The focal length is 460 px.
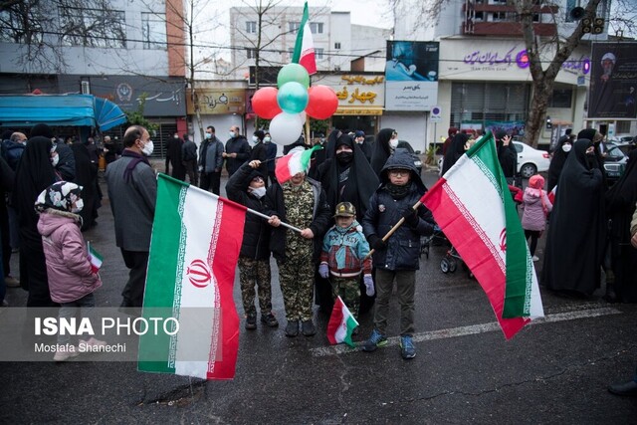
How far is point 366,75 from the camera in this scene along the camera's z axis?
94.8ft

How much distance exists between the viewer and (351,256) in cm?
445

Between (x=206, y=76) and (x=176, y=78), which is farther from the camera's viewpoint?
(x=206, y=76)

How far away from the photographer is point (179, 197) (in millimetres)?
3498

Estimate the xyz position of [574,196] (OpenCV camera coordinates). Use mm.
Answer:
(3061, -190, 5508)

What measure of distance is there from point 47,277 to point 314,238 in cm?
256

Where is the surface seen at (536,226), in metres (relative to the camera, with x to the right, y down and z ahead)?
(3.09, 0.20, 6.52)

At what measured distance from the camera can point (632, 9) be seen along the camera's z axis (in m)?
16.0

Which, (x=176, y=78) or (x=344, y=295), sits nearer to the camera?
(x=344, y=295)

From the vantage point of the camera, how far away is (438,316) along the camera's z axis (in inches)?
200

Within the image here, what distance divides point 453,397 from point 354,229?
1743 millimetres

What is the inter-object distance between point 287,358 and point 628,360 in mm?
2993

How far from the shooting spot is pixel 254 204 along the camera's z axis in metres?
4.54

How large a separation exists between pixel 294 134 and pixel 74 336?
112 inches

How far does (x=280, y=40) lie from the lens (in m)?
46.3

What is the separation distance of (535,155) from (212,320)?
18477mm

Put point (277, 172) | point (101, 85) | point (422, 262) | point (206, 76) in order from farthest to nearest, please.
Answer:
point (206, 76)
point (101, 85)
point (422, 262)
point (277, 172)

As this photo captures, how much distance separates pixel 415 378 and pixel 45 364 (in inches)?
128

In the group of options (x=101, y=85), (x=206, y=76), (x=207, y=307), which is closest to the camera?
(x=207, y=307)

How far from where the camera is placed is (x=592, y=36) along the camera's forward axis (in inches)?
1297

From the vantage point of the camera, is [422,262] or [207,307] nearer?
[207,307]

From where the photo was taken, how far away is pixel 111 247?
8.48m

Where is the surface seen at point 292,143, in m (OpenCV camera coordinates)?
(-0.29, -0.75, 5.01)
